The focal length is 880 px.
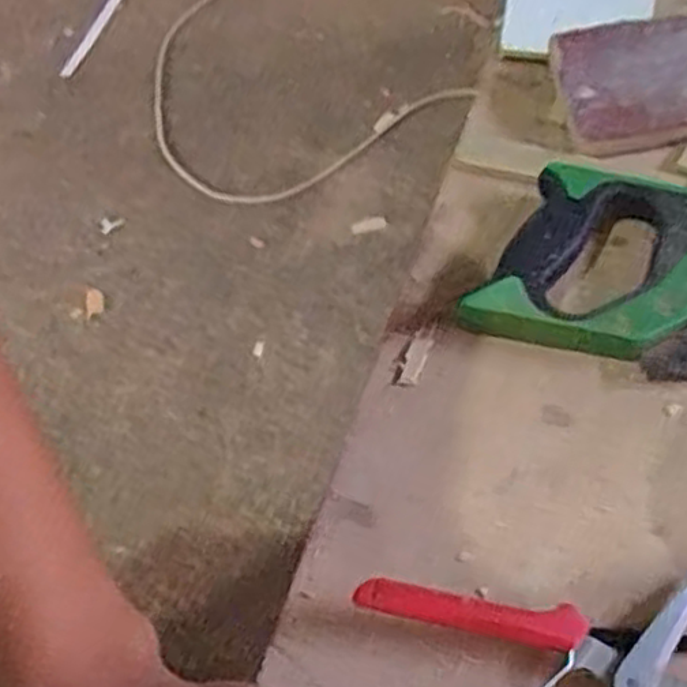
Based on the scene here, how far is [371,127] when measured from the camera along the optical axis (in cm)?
171.4

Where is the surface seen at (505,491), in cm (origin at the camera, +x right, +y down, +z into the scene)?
(7.9, 7.2, 42.1)

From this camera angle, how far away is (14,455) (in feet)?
1.179

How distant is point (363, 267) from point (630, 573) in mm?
1135

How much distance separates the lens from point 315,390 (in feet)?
4.547

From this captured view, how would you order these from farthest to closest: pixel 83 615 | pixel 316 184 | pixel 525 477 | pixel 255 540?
pixel 316 184, pixel 255 540, pixel 525 477, pixel 83 615

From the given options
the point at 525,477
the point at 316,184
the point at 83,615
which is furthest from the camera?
the point at 316,184

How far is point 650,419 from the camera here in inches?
16.81

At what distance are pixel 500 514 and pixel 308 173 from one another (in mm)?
1307

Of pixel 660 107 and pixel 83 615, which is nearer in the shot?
pixel 83 615

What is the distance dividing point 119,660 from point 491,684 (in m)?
0.154

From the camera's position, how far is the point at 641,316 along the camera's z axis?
44.4 centimetres

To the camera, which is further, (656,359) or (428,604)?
(656,359)

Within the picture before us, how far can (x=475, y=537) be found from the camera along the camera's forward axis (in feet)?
1.346

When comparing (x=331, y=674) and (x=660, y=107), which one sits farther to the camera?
(x=660, y=107)

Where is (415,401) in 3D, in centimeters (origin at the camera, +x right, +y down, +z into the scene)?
(3.7, 3.0, 45.6)

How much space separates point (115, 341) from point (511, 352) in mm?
1122

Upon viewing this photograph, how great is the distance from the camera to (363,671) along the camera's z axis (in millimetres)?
377

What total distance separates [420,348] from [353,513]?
0.099m

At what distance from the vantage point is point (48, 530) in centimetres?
35.8

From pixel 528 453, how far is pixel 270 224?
120.0 cm

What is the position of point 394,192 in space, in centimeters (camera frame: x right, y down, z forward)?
(9.2, -26.2, 158.3)

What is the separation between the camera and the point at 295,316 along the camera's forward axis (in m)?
1.468
